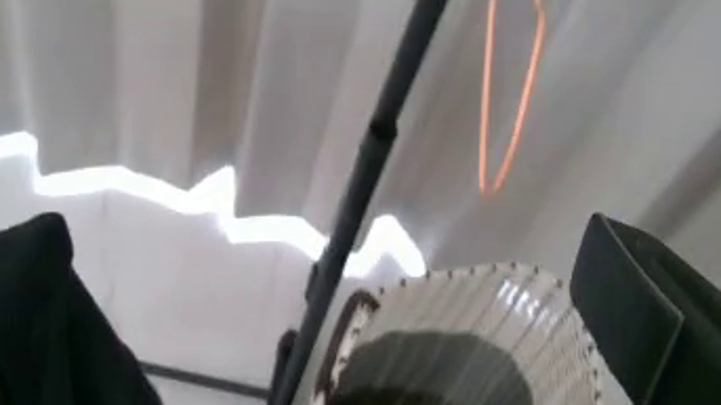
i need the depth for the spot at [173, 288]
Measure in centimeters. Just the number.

118.3

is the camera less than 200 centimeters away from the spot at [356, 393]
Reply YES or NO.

YES

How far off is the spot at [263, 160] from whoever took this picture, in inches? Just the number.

45.1

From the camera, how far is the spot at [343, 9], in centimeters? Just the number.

92.6

